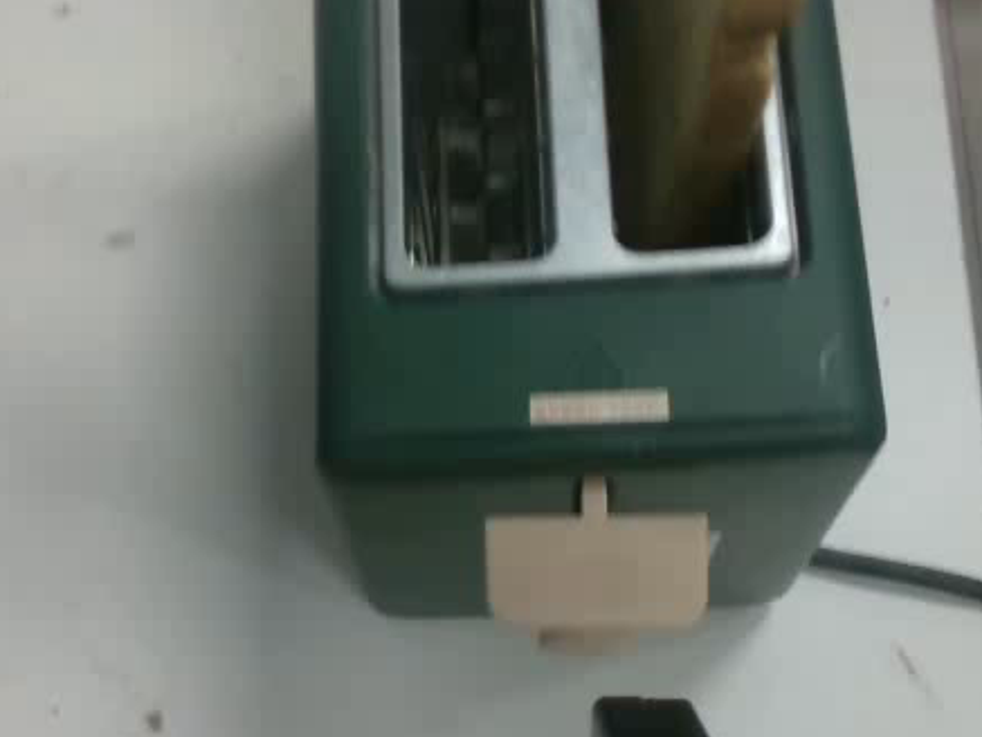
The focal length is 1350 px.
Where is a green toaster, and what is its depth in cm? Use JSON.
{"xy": [605, 419], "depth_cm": 29.5}
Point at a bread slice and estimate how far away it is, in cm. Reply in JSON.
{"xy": [704, 102], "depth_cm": 29.8}
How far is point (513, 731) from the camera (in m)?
0.439
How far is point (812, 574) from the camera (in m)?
0.444
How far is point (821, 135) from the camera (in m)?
0.309
